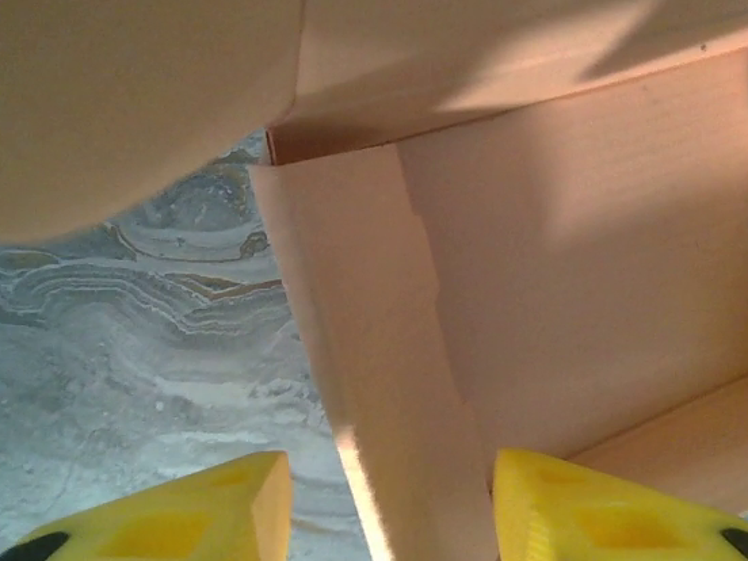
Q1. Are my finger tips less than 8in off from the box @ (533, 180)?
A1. yep

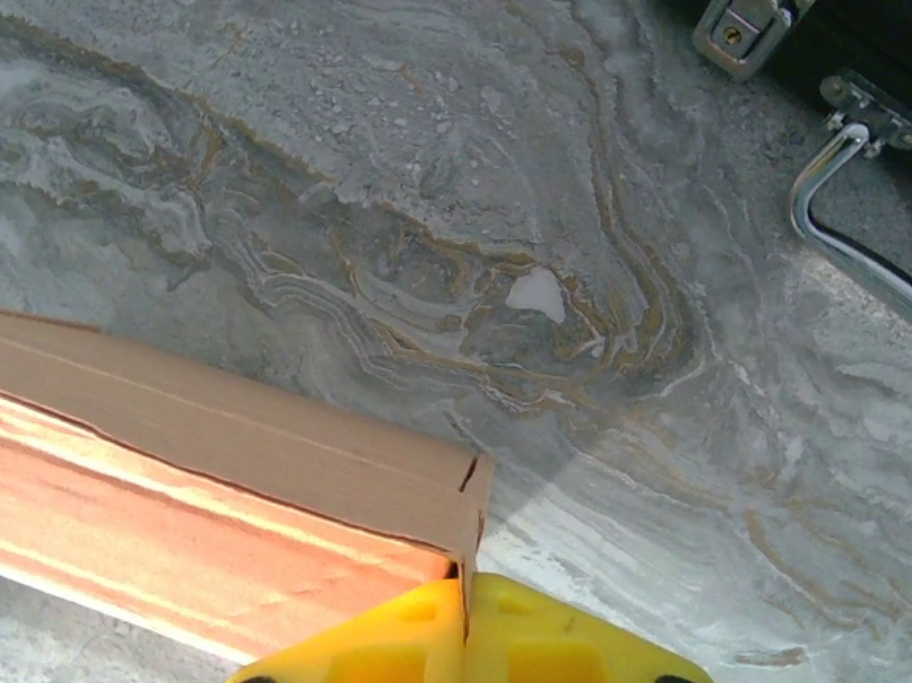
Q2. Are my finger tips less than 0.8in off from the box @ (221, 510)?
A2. nope

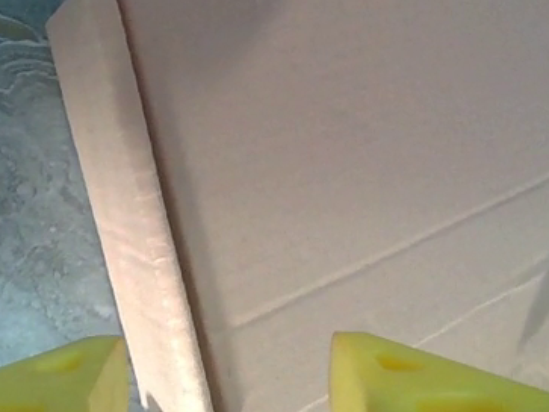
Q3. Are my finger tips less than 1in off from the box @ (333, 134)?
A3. nope

